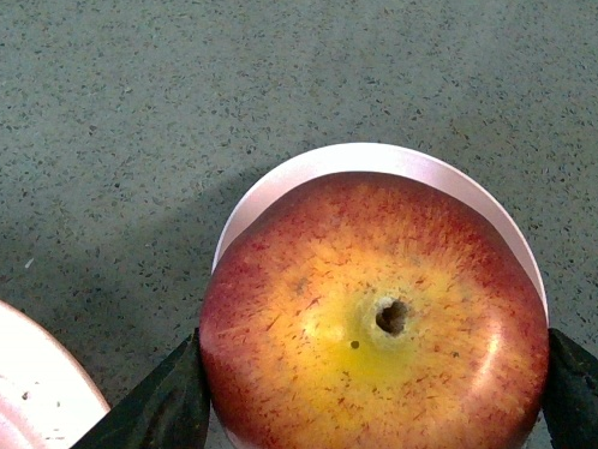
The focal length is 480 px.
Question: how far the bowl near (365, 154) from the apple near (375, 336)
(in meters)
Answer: Roughly 0.126 meters.

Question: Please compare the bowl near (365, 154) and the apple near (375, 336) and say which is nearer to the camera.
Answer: Going with the apple.

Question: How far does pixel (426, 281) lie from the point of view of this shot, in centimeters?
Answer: 8.3 centimeters from the camera.

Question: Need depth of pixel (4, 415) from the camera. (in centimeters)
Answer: It's roughly 16.9 centimeters from the lens.

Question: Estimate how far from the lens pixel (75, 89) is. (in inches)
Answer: Around 10.0 inches.

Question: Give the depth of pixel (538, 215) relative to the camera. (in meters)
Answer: About 0.240 meters from the camera.

